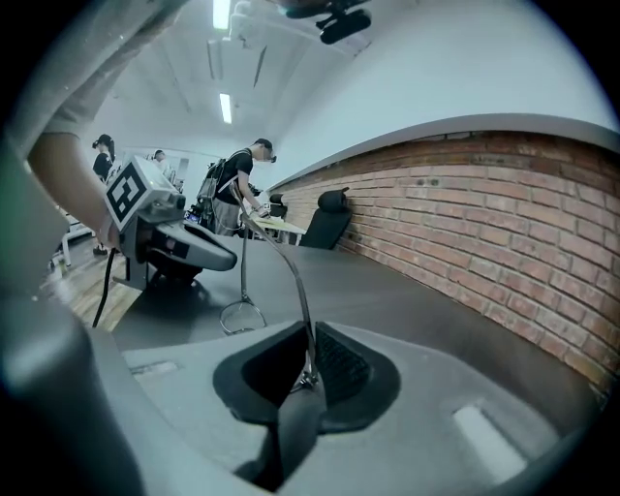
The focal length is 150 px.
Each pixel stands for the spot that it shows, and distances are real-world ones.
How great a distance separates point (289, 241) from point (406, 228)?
3.622 feet

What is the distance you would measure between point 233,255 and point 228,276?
117 millimetres

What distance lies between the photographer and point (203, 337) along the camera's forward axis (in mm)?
124

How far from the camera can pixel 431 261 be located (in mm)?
506

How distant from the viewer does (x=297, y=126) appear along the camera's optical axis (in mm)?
2124

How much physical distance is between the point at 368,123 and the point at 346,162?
0.41 meters

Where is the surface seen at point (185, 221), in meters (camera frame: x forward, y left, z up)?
(0.187, 0.197, 0.042)

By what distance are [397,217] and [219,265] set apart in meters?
0.78

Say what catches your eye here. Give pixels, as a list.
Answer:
- hinge [308, 375]

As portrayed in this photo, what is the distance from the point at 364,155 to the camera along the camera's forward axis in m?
0.92

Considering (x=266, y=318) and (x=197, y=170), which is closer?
(x=266, y=318)

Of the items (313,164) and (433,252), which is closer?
(433,252)

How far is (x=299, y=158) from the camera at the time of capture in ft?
5.81

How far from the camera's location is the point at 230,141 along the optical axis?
10.975 ft

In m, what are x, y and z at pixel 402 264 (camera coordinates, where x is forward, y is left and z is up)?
(0.624, -0.436, -0.080)

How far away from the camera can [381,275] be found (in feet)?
1.70

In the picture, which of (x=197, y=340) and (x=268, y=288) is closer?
(x=197, y=340)

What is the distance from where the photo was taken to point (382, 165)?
0.78 metres
